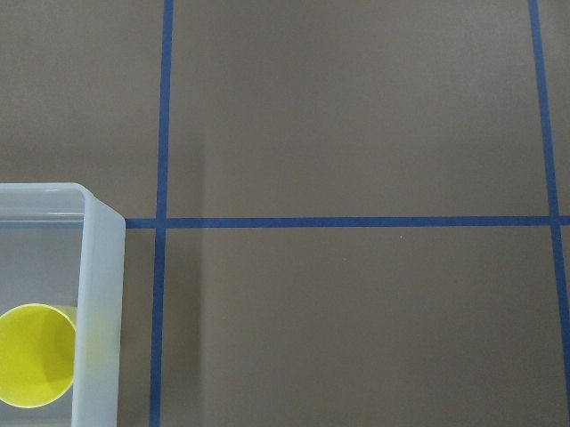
> Under 90 cm from the camera, pixel column 128, row 37? (yes/no)
Yes
> How far from the camera would you say pixel column 1, row 144 is? Answer in cm. Digits only.
41.9
> please estimate depth for pixel column 264, row 281
Answer in cm. Digits only.
40.8
> Along the viewing direction, how far away is pixel column 228, row 236? Answer in cm. Digits only.
41.3
> Please report the distance between the lens and pixel column 9, row 232. Answer in cm. Digits only.
40.7
